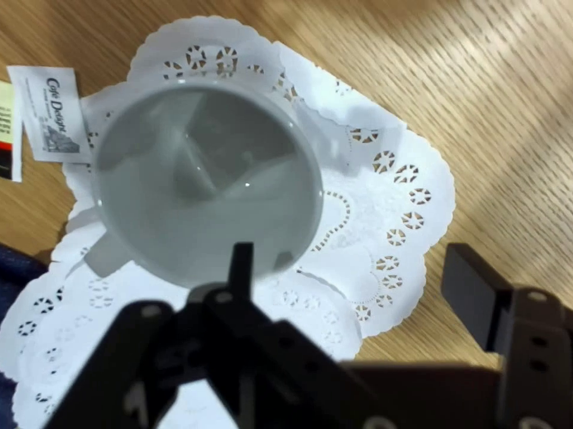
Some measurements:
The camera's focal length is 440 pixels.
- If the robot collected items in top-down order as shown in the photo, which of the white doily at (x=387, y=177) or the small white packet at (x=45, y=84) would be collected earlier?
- the small white packet
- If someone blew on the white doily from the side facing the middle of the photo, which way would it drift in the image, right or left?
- right
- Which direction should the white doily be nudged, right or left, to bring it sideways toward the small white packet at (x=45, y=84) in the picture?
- left
